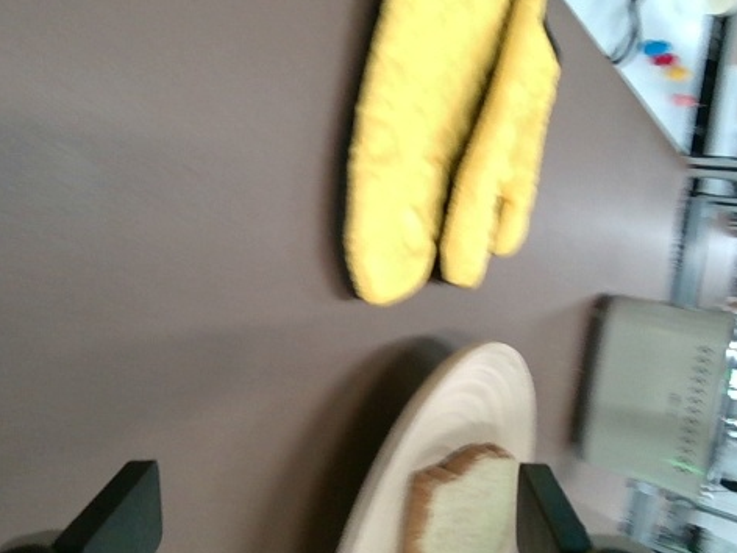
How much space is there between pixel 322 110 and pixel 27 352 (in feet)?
0.57

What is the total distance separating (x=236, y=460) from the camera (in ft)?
0.96

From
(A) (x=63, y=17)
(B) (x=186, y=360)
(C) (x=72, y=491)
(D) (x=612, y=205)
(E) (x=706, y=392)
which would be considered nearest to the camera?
(A) (x=63, y=17)

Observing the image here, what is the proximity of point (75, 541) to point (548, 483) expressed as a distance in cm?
9.9

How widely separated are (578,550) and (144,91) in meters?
0.20

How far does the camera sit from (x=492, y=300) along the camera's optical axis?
524mm

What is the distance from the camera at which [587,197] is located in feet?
2.37

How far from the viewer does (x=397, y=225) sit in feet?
1.13

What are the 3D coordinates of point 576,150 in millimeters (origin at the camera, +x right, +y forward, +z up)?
(228, 657, 138)

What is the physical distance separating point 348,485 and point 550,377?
397 mm

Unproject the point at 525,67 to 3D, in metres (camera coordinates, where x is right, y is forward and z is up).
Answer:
(0.108, 0.413, 0.144)

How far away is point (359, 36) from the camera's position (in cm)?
31.7

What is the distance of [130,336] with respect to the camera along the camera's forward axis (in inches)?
9.17

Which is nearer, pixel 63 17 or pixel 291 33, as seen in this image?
pixel 63 17

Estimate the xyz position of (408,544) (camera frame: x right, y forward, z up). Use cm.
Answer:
(2.5, 37.3, -16.5)

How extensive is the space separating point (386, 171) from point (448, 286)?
0.478ft

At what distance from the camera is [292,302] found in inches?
12.11

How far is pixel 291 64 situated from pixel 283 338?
132 millimetres

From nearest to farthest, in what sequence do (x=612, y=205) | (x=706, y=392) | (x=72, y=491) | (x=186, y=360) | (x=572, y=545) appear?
(x=572, y=545) → (x=72, y=491) → (x=186, y=360) → (x=706, y=392) → (x=612, y=205)

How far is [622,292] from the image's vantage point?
971 millimetres

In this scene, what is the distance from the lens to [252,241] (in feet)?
0.91

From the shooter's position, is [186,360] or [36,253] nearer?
[36,253]

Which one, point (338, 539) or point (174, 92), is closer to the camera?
point (174, 92)
